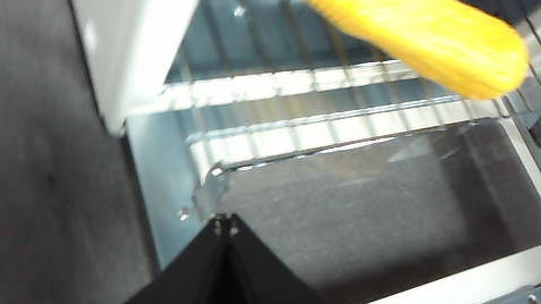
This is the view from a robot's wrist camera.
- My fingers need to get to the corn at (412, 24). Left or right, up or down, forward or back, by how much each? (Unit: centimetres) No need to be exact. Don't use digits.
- right eight centimetres, up three centimetres and forward thirteen centimetres
